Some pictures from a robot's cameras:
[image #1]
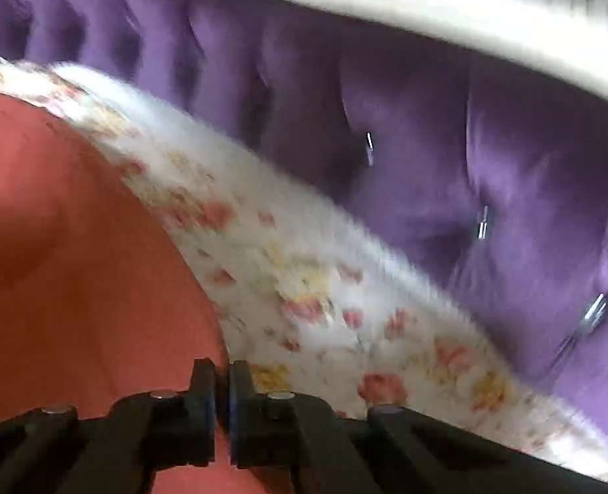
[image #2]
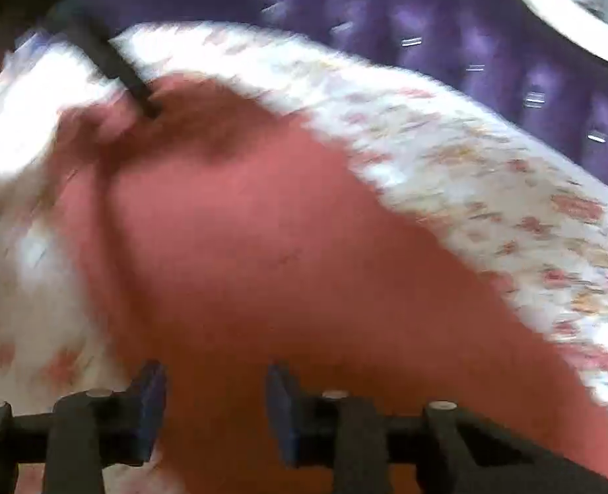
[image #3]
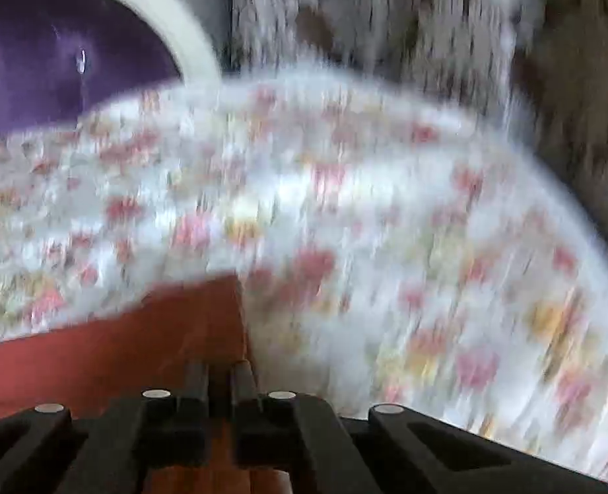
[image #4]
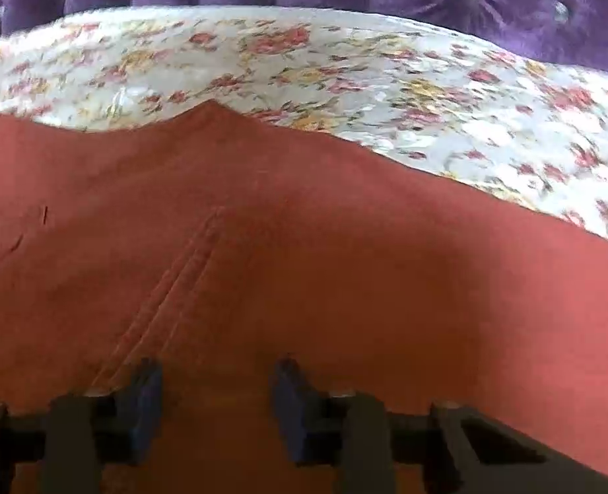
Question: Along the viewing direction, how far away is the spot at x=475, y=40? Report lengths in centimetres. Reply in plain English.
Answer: It's roughly 39 centimetres from the lens.

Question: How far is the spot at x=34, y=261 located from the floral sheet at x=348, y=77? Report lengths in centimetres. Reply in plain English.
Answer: Approximately 25 centimetres.

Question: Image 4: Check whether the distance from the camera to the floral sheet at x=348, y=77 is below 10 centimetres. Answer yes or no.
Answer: no

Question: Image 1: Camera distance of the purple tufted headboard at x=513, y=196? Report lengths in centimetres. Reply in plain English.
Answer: Its depth is about 26 centimetres.

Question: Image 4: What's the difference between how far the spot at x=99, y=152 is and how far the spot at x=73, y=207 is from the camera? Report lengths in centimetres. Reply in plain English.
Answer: It's 3 centimetres deeper.

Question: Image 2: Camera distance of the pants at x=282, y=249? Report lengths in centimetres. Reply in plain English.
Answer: About 27 centimetres from the camera.

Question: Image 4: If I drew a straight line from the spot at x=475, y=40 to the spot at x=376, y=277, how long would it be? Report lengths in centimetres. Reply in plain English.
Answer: Estimated: 33 centimetres.

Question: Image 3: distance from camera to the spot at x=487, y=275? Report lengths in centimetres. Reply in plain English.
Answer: Estimated at 27 centimetres.

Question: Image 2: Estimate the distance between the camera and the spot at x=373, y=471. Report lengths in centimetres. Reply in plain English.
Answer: Estimated at 7 centimetres.

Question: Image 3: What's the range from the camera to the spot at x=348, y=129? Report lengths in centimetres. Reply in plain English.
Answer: Roughly 39 centimetres from the viewpoint.

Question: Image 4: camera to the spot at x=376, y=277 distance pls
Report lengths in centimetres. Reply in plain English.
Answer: Roughly 16 centimetres.

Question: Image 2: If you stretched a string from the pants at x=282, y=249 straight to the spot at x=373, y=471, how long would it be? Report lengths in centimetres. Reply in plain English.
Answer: Just about 20 centimetres.

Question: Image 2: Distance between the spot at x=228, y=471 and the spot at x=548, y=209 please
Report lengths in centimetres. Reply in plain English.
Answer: 35 centimetres or so.

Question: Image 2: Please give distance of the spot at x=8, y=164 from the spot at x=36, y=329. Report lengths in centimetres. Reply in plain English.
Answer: Straight line: 15 centimetres.

